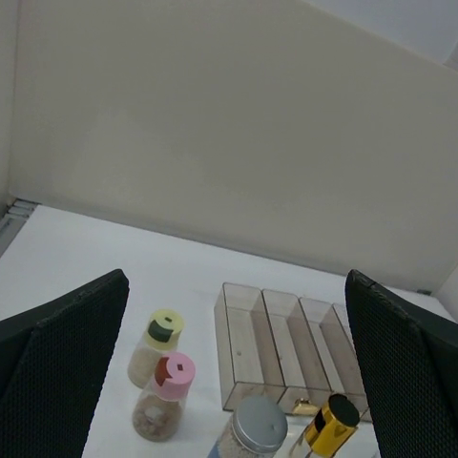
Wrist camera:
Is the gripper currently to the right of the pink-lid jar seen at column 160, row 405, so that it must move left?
Yes.
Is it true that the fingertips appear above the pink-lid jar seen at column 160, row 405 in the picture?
Yes.
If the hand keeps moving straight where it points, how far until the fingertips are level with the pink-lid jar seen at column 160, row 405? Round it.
Looks like 0.04 m.
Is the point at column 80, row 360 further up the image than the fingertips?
No.
